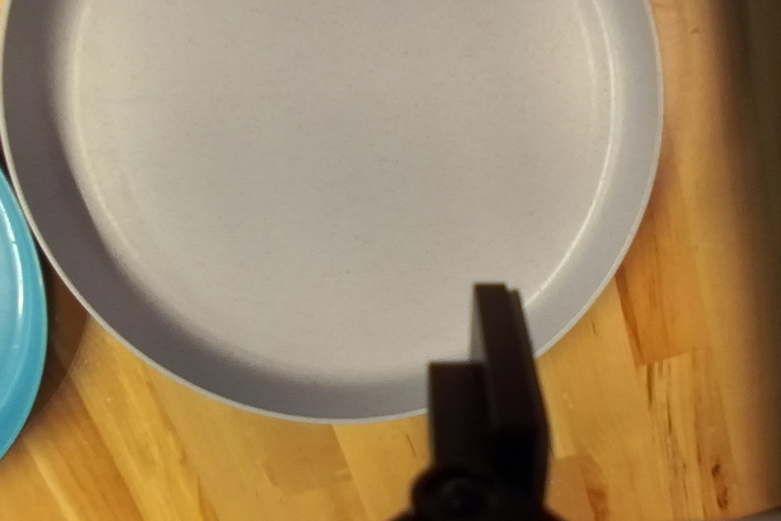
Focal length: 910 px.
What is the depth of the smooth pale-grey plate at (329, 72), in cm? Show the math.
Actual size: about 25.1 cm
Opposite edges: (6, 149), (658, 149)
Size in the image = 658 - 6 = 652 px
Distance from the camera = focal length * actual size / size in the image = 910 * 25.1 / 652 = 35.0 cm
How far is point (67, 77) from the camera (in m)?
0.355
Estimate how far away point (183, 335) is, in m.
0.397
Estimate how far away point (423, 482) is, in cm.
10.6
